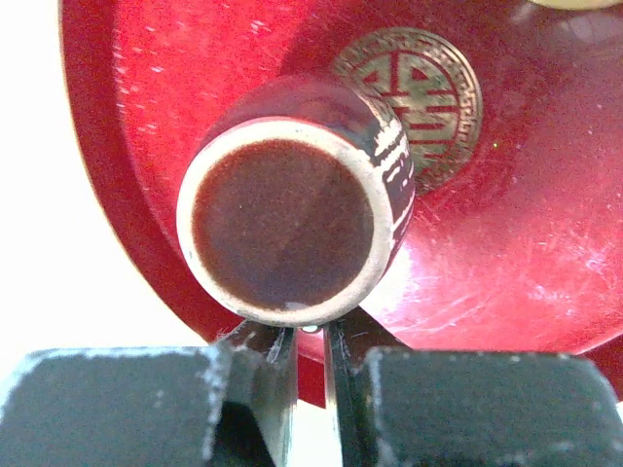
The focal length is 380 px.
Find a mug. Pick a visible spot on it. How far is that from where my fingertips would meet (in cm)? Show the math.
Where the fingertips would meet: pixel (312, 278), depth ≈ 14.9 cm
Mug: pixel (297, 192), depth ≈ 7.4 cm
Forward = object depth - fingertip depth = 7.4 - 14.9 = -7.5 cm
Right of the fingertips ≈ -0.2 cm
Down from the fingertips ≈ -2.5 cm
Distance = √(forward² + right² + down²) = √((-7.5)² + (-0.2)² + (-2.5)²) = 7.9 cm
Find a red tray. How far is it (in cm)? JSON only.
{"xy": [509, 263], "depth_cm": 17.1}
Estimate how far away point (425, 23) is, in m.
0.15
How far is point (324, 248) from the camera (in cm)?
7.8
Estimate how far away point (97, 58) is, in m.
0.18
